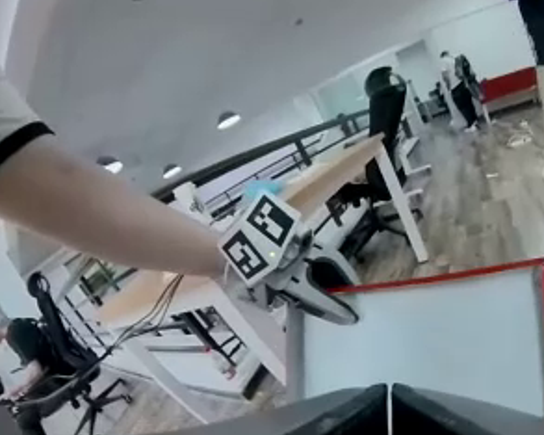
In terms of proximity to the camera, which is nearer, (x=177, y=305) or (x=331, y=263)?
(x=331, y=263)

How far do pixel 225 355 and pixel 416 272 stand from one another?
1.086 meters

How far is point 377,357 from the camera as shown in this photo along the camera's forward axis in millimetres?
316

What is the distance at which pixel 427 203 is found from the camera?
2.138 metres

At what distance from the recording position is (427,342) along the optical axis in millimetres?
267

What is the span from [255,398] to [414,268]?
1.091m

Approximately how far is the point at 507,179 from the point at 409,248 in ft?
3.588

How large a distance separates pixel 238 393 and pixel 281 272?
119.5 centimetres

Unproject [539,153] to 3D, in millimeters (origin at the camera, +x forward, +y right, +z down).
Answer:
(1746, 2328, -689)

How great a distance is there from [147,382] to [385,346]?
249.2 cm

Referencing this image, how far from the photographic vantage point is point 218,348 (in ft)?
4.415

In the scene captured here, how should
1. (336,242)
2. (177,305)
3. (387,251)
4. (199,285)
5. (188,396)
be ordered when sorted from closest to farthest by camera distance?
(199,285)
(177,305)
(188,396)
(387,251)
(336,242)

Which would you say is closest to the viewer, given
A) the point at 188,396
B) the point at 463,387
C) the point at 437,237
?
the point at 463,387

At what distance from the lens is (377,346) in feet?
1.049

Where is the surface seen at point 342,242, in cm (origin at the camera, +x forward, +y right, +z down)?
(224.8, 56.0, 20.2)

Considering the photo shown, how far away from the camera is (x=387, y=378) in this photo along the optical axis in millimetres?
297

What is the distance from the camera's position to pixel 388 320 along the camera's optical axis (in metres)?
0.316

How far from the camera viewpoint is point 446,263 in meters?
1.270

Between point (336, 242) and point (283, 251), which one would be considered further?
point (336, 242)

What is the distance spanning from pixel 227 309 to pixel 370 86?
56.26 inches

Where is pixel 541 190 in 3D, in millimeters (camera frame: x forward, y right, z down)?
(1264, 1709, -237)

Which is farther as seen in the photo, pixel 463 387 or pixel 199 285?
pixel 199 285

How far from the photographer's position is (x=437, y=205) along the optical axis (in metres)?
1.989
